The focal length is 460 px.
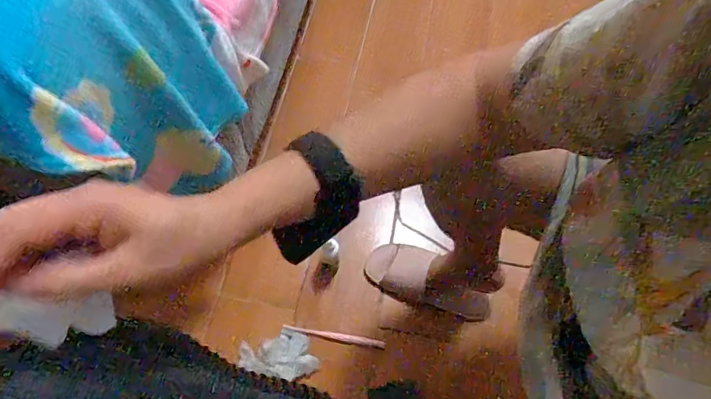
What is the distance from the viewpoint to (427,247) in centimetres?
90.1

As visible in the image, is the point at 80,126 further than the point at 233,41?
No

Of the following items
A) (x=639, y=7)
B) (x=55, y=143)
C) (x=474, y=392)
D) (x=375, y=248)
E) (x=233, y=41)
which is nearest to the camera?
(x=639, y=7)

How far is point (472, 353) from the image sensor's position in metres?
0.81

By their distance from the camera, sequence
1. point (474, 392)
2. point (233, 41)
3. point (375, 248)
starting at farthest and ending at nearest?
point (375, 248) > point (474, 392) > point (233, 41)

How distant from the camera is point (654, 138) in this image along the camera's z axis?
10.65 inches

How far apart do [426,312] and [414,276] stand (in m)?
0.07

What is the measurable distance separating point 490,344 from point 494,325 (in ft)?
0.14

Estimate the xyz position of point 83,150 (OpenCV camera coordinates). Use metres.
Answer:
(-0.235, -0.042, 0.387)

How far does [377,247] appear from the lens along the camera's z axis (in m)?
0.92

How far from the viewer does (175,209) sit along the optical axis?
26.4 cm

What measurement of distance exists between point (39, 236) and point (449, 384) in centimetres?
71.3

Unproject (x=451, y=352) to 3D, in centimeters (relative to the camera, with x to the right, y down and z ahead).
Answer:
(17.2, 27.3, 81.9)

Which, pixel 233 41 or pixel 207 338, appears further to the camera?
pixel 207 338

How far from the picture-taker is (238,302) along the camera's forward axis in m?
0.86

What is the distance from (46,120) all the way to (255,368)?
573 millimetres

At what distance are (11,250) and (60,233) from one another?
2.1cm

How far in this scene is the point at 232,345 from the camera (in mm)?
825

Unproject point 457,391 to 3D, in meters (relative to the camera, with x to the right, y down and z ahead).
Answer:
(0.172, 0.325, 0.776)

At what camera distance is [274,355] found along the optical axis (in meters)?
0.81

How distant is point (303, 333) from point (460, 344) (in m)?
0.28

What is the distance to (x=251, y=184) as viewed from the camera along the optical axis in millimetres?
308

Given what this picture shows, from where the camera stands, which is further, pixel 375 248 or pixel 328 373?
pixel 375 248
